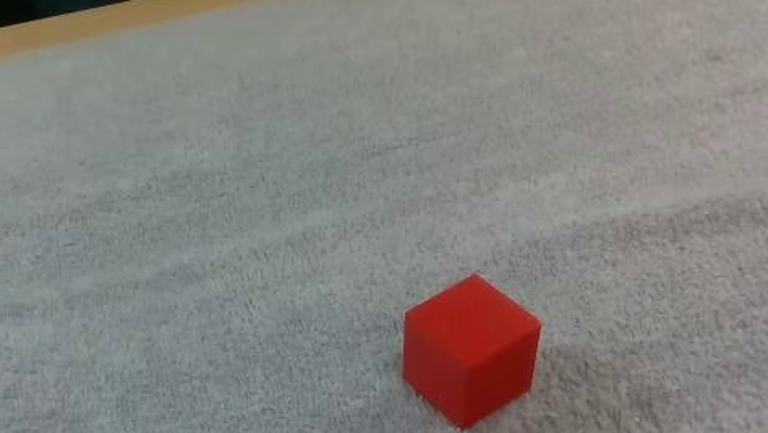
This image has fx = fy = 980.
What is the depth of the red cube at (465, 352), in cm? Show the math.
Actual size ≈ 5.8 cm
Edges: (411, 385), (531, 313)
Size in the image = √((531 - 411)² + (385 - 313)²) = 140 px
Depth = focal length × actual size / size in the image = 980 × 5.8 / 140 = 40.6 cm
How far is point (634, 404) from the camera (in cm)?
40.8
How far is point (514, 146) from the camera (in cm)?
54.2
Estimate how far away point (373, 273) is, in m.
0.478
